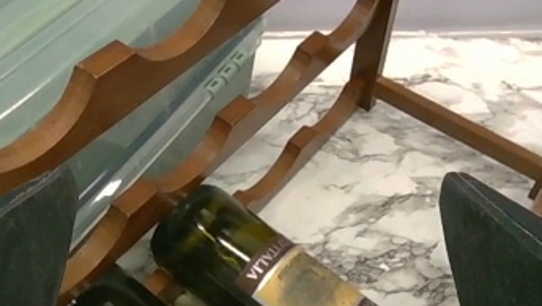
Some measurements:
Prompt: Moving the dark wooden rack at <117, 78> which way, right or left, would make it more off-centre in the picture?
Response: Left.

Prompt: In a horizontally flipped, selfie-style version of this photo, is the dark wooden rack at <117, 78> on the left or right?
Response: Right.

